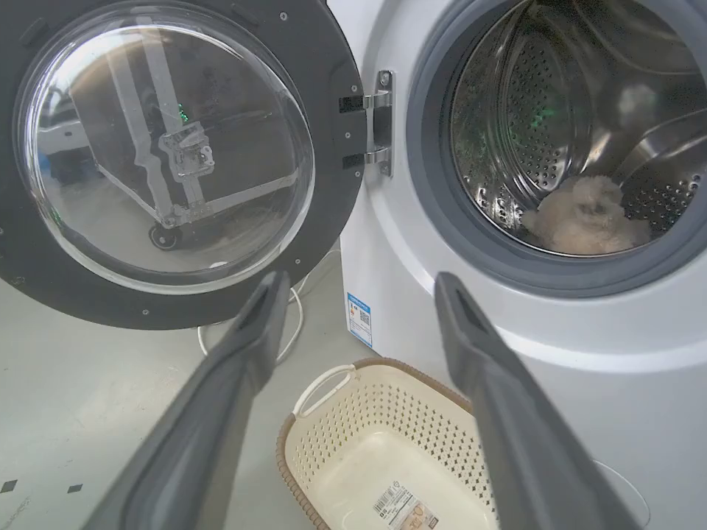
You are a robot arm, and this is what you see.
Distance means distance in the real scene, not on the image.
[INFO] distance from pixel (673, 365) to pixel (399, 167): 38.4 cm.
[INFO] pixel (280, 445) range from camera: 45.3 cm.
[INFO] nearer to lens (pixel (6, 263) / pixel (374, 427)): Pixel (6, 263).
[INFO] camera-to-pixel (615, 145) distance: 62.4 cm.
[INFO] nearer to lens (pixel (399, 167) / pixel (673, 365)): Pixel (673, 365).
[INFO] pixel (579, 113) depth value: 64.5 cm.
